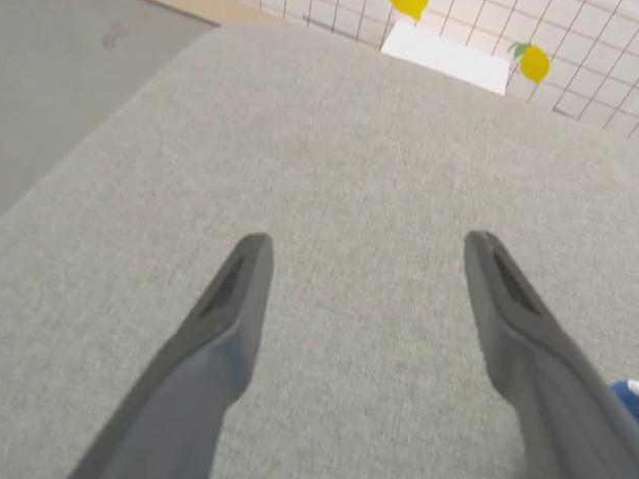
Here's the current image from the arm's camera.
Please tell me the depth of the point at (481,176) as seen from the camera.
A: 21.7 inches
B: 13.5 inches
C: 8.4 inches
B: 13.5 inches
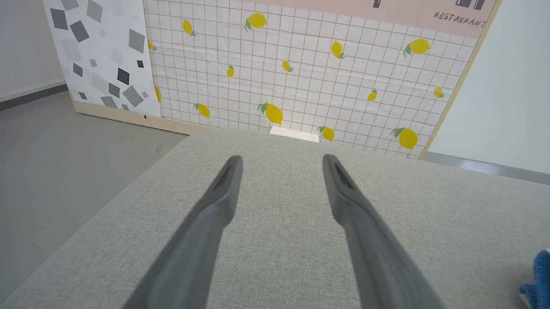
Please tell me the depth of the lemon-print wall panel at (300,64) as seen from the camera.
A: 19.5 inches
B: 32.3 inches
B: 32.3 inches
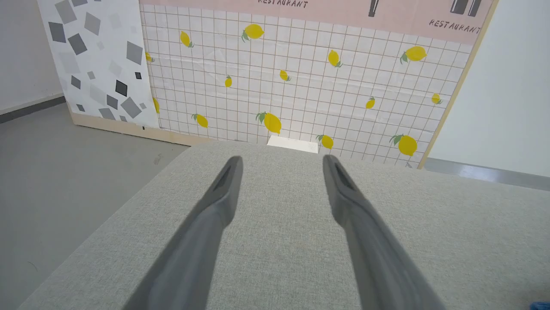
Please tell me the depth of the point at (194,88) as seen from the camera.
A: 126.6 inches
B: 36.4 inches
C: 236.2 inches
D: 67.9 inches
B: 36.4 inches
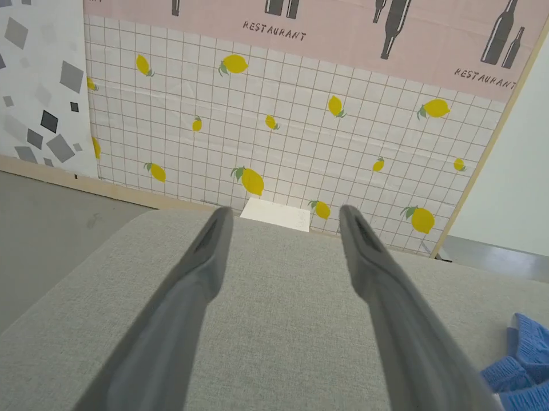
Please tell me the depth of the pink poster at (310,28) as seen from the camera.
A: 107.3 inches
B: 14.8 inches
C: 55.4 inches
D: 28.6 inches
D: 28.6 inches
